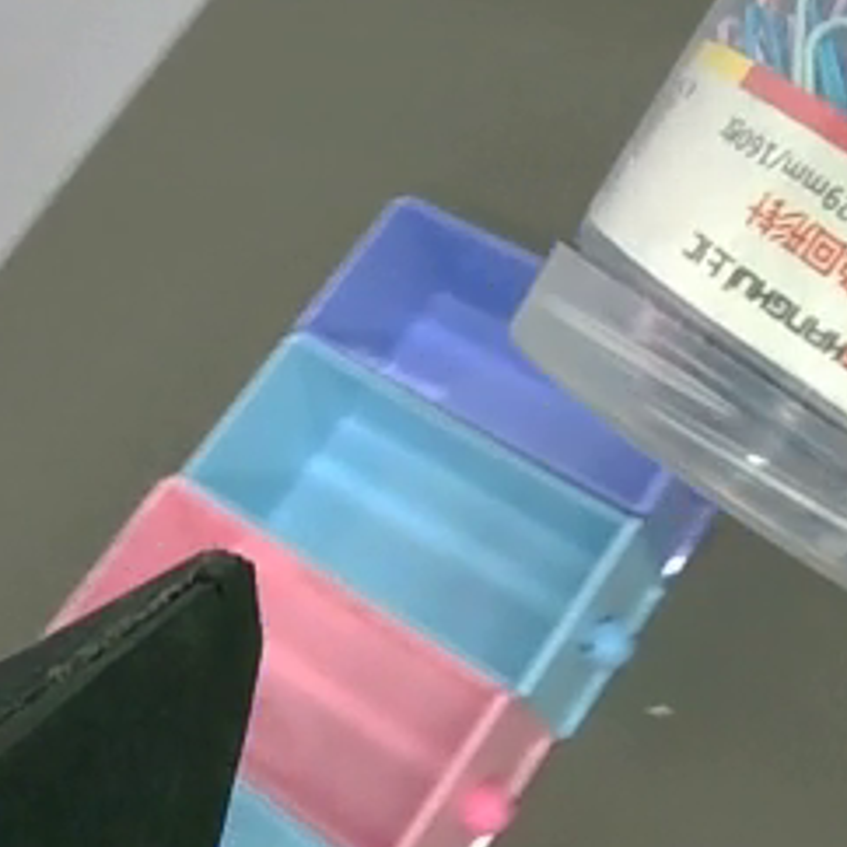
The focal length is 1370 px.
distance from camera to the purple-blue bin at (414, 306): 61.2 centimetres
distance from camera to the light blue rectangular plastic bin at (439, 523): 57.8 centimetres
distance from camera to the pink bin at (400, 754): 53.8 centimetres
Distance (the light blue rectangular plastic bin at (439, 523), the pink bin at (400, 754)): 9.7 centimetres
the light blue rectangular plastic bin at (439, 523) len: 18.2 centimetres
